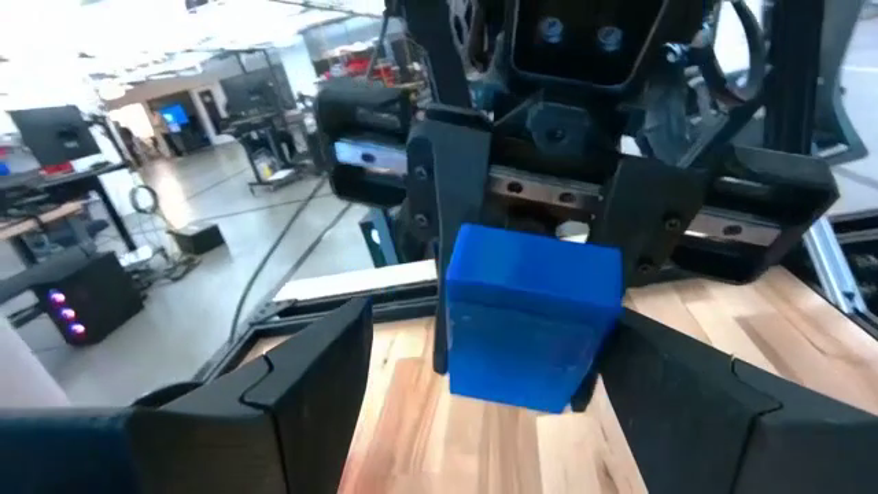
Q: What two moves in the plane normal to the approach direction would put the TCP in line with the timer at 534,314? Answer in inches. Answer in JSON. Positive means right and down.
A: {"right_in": 0.3, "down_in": -0.5}
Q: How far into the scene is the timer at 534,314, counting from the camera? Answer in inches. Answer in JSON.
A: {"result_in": 3.5}
